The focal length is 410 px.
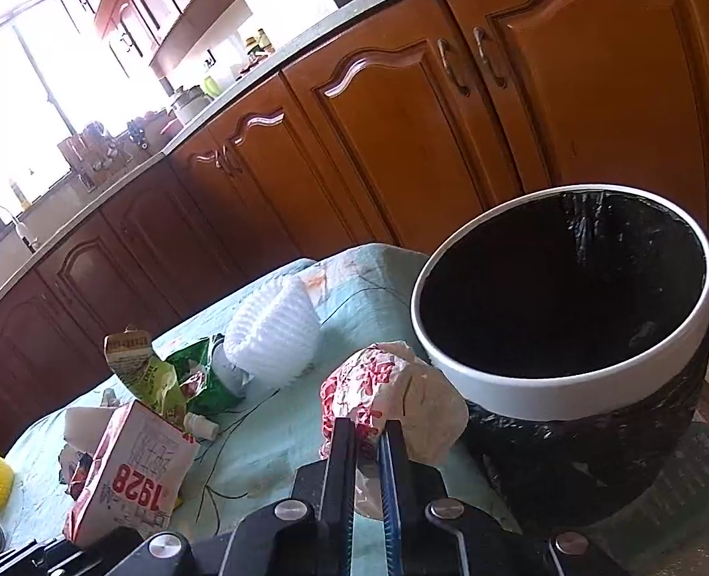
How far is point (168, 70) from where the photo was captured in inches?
73.44

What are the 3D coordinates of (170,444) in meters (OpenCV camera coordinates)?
(-0.104, 0.086, 0.202)

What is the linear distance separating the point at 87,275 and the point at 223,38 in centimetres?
120.3

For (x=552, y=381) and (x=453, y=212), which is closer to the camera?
(x=552, y=381)

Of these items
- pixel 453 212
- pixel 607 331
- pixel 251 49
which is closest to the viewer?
pixel 607 331

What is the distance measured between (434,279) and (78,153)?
1.923m

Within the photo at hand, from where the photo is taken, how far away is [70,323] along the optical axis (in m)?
1.301

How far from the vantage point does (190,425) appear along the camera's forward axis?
28.4 centimetres

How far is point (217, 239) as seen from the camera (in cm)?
166.0

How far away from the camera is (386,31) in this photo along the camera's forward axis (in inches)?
24.96

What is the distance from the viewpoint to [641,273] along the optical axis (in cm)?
26.4

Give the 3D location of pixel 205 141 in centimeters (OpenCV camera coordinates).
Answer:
(-49.0, -49.2, 123.7)

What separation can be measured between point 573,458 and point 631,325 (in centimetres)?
16.7

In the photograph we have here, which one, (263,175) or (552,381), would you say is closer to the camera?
(552,381)

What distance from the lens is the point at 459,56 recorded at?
591 mm

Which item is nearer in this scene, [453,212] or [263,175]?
[453,212]

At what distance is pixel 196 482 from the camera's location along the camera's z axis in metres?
0.256

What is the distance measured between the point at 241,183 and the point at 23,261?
4.001ft

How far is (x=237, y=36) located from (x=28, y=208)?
1249 millimetres

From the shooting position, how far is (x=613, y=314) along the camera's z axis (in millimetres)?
295

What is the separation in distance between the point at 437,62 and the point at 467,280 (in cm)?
50.4

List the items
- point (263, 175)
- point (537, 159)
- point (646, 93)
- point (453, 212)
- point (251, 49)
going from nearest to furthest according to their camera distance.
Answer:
point (646, 93) → point (537, 159) → point (453, 212) → point (263, 175) → point (251, 49)

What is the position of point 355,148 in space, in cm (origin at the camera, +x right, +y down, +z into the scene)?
(0.1, -31.6, 89.2)
